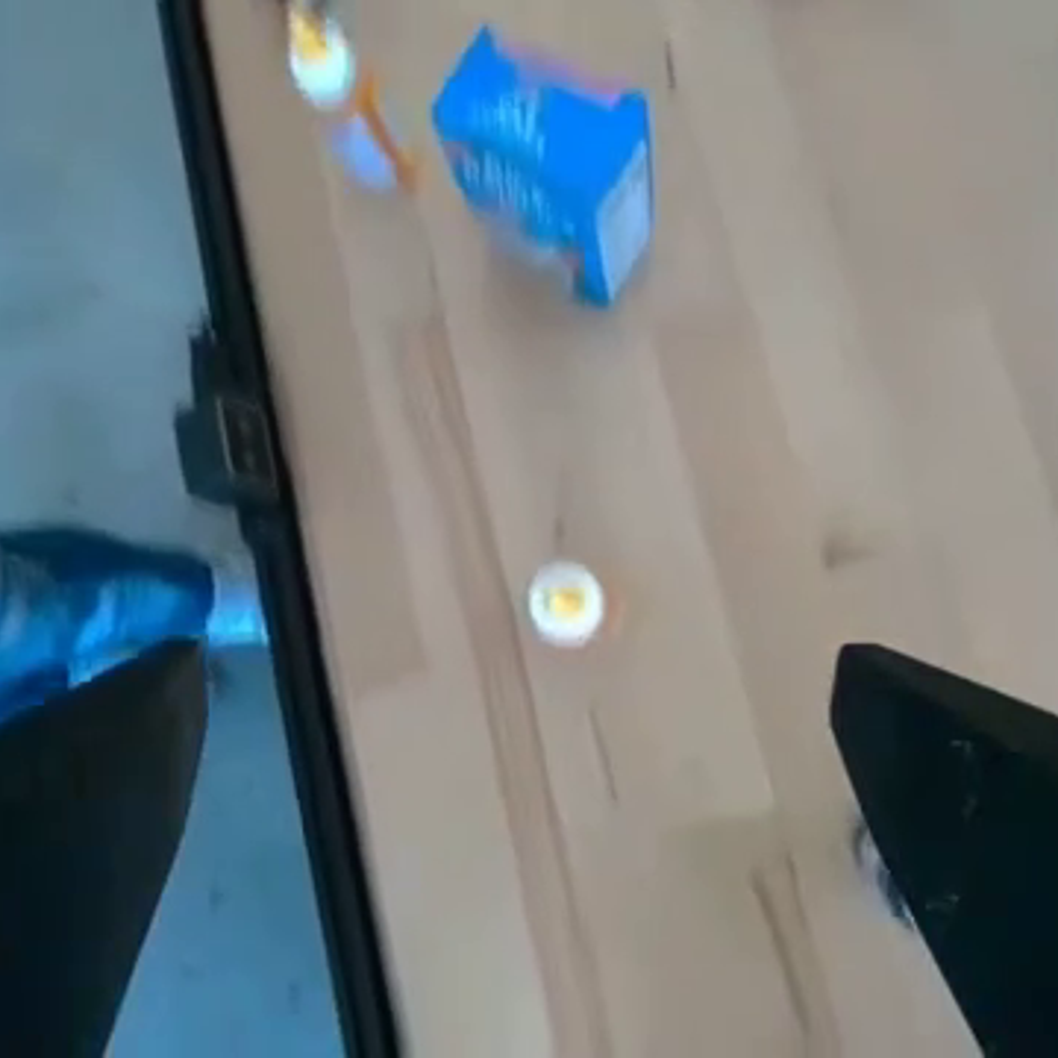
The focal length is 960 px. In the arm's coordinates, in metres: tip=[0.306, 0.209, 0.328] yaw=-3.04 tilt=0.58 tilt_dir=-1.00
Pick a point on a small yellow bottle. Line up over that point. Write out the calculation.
Small yellow bottle: pixel (336, 86)
Going straight down, the gripper lands at: (681, 672)
Error right in the picture ≈ -0.132 m
Error up in the picture ≈ 0.253 m
Picture right, in the arm's axes = (cos(yaw), sin(yaw)) = (cos(-3.04), sin(-3.04)) = (-0.995, -0.101)
Picture up, in the arm's axes = (-sin(yaw), cos(yaw)) = (0.101, -0.995)
Move = error right × picture right + error up × picture up = -0.132 × (-0.995, -0.101) + 0.253 × (0.101, -0.995) = (0.157, -0.238) m
Target = tip + move = (0.306, 0.209) + (0.157, -0.238) = (0.463, -0.029) m
Distance to move = √(0.157² + (-0.238)²) = 0.285 m
Lined up already (within 0.02 m)? 0.285 ≥ 0.02, so no
